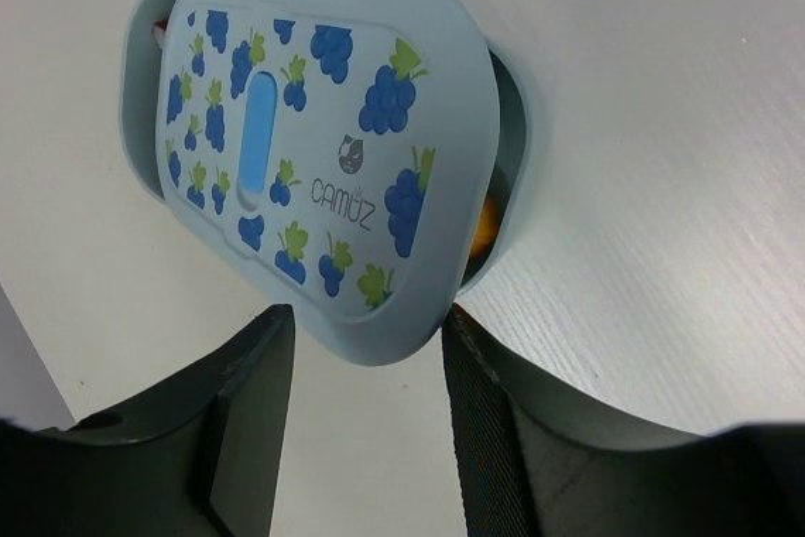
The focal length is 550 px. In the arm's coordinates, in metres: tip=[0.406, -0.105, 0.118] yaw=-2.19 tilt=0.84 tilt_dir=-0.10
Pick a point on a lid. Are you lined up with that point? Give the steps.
Lid: pixel (326, 125)
Spot straight below the gripper: (363, 317)
Offset right in the image ≈ -0.014 m
Offset up in the image ≈ 0.051 m
Image right, in the arm's axes = (cos(yaw), sin(yaw)) = (cos(-2.19), sin(-2.19)) = (-0.580, -0.814)
Image up, in the arm's axes = (-sin(yaw), cos(yaw)) = (0.814, -0.580)
Move = offset right × image right + offset up × image up = -0.014 × (-0.580, -0.814) + 0.051 × (0.814, -0.580) = (0.050, -0.018) m
Target = tip + move = (0.406, -0.105) + (0.050, -0.018) = (0.456, -0.123) m
Length of the move = √(0.050² + (-0.018)²) = 0.053 m
Lined up (within 0.02 m)? 0.053 ≥ 0.02, so no
